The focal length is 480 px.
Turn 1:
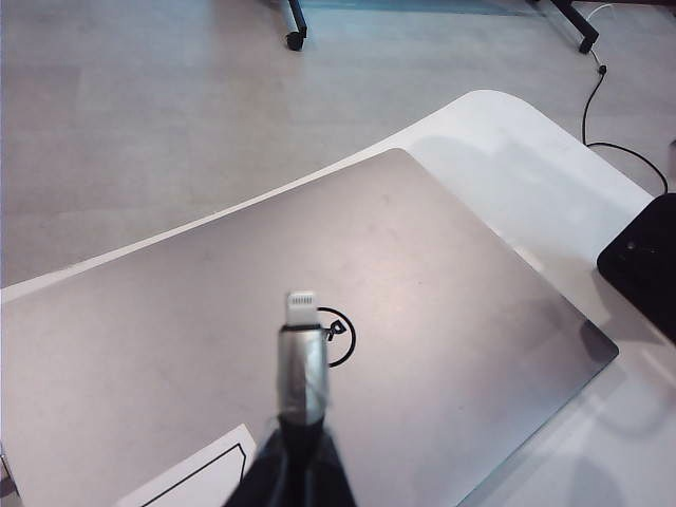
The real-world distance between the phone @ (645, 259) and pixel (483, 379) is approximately 16.1 cm.
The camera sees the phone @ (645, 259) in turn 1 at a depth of 34.6 cm.
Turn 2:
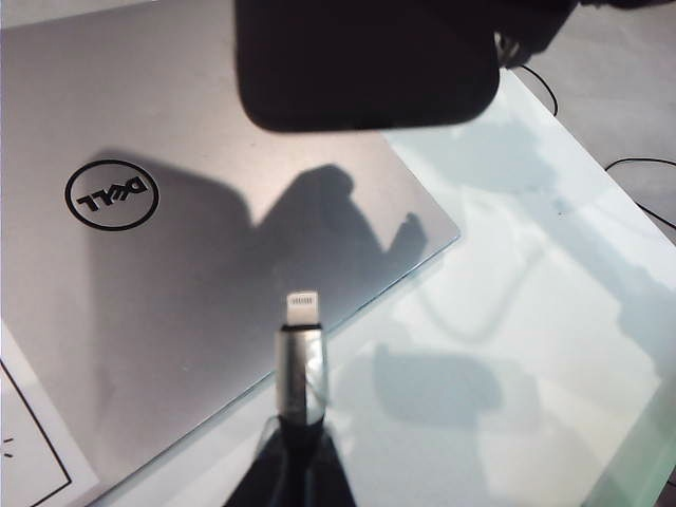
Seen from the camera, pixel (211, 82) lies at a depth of 28.4 cm.
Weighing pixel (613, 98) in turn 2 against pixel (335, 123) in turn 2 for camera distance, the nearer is pixel (335, 123) in turn 2.
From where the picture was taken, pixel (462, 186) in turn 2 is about 34.6 cm away.
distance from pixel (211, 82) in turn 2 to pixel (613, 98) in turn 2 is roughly 193.9 cm
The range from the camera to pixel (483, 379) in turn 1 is 28.8 cm.
